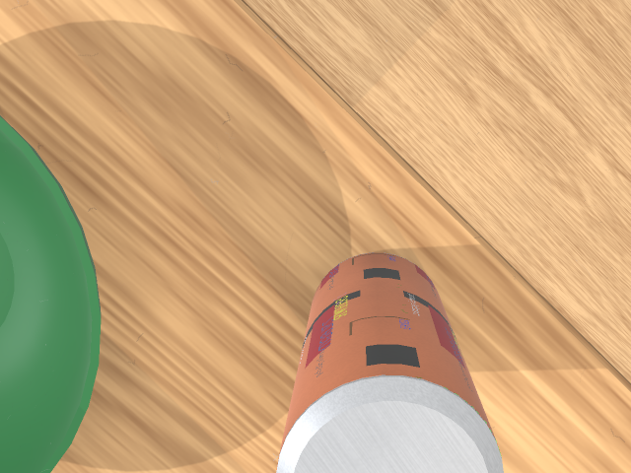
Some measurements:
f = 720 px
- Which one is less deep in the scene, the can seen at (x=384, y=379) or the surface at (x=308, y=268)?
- Between the can seen at (x=384, y=379) and the surface at (x=308, y=268), the one closer to the camera is the can seen at (x=384, y=379).
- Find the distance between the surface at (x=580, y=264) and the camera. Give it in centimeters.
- The surface at (x=580, y=264) has a depth from the camera of 93.9 cm.
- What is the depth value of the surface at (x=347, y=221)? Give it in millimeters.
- Along the camera's viewing axis, the surface at (x=347, y=221) is 287 mm out.
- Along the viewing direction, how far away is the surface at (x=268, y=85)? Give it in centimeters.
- In camera coordinates, the surface at (x=268, y=85) has a depth of 27.8 cm.
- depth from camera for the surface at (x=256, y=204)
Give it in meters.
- From the viewpoint of this photo, the surface at (x=256, y=204) is 0.288 m away.
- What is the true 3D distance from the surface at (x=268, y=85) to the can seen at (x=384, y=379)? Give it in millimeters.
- The actual distance between the surface at (x=268, y=85) and the can seen at (x=384, y=379) is close to 152 mm.
